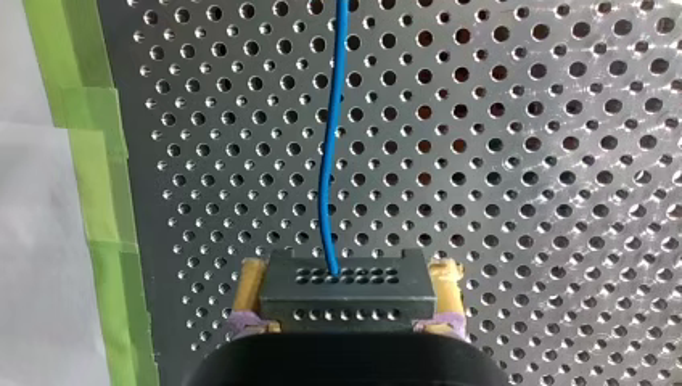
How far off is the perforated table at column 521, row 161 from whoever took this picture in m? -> 0.281
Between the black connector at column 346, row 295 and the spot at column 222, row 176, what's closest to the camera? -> black connector at column 346, row 295
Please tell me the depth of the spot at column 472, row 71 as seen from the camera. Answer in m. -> 0.269
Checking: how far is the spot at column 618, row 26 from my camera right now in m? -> 0.250
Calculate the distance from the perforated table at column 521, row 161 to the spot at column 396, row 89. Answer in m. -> 0.084
